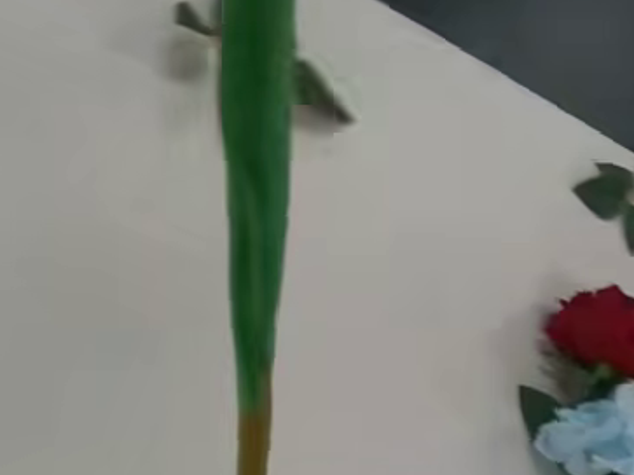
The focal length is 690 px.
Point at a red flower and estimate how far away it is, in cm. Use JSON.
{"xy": [624, 334], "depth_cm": 51.5}
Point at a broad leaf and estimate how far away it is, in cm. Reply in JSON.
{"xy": [537, 411], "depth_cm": 51.9}
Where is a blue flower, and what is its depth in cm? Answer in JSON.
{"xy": [633, 435], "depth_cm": 46.5}
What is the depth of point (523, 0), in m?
2.155
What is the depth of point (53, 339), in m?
0.343
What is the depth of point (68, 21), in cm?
39.1
